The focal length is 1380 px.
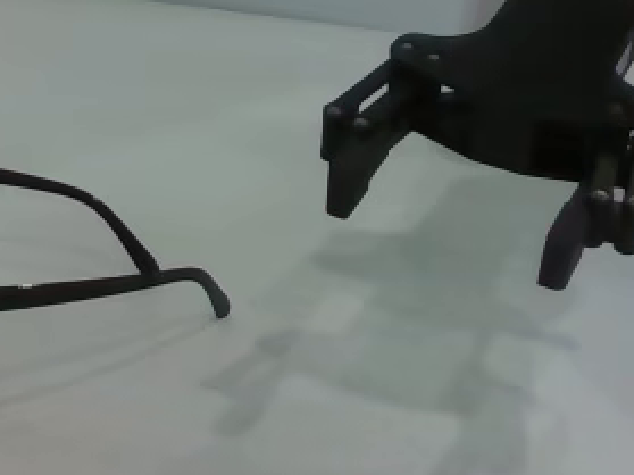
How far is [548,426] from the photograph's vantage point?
462mm

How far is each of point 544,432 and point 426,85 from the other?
12.1cm

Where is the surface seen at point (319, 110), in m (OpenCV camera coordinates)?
(0.001, -0.069, 0.749)

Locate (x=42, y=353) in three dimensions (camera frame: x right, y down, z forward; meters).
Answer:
(-0.095, 0.040, 0.472)

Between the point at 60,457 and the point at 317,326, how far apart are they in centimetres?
13.0

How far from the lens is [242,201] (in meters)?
0.617

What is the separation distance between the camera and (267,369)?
1.568 feet

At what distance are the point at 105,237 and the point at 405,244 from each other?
127mm

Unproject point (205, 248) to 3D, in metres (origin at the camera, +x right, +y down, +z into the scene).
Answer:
(-0.046, 0.005, 0.566)

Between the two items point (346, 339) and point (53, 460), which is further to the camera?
point (346, 339)

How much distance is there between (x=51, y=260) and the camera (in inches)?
21.38

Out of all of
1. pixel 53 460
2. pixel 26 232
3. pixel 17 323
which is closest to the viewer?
pixel 53 460

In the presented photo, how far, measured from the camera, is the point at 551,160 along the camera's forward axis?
0.457 meters

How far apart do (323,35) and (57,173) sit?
309 mm

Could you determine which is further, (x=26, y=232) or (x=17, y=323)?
(x=26, y=232)

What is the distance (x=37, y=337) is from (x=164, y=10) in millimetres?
477

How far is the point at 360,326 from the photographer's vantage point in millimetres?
516

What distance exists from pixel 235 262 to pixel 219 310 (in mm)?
51

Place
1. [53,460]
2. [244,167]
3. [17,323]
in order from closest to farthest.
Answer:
[53,460] < [17,323] < [244,167]

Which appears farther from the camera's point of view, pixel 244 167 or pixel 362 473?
pixel 244 167

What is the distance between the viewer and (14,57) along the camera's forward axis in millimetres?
787

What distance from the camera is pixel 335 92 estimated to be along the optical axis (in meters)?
0.781

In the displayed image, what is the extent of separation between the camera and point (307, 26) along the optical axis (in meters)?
0.914
